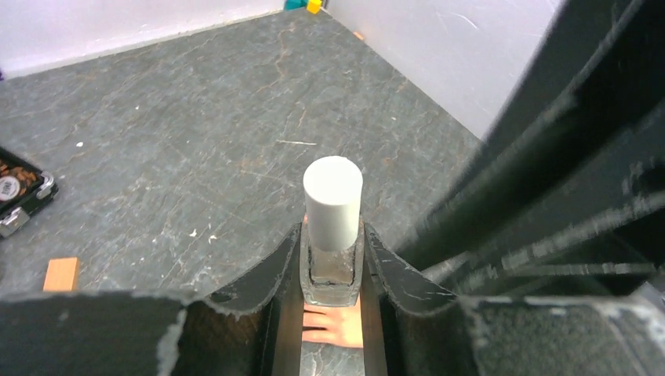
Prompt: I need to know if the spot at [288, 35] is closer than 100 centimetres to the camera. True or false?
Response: true

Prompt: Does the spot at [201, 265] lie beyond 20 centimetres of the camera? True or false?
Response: true

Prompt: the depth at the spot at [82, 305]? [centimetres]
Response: roughly 3.3 centimetres

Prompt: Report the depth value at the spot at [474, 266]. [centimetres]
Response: roughly 10.5 centimetres

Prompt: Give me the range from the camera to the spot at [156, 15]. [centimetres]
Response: roughly 60.2 centimetres

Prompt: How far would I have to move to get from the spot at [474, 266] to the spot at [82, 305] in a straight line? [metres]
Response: roughly 0.100 metres

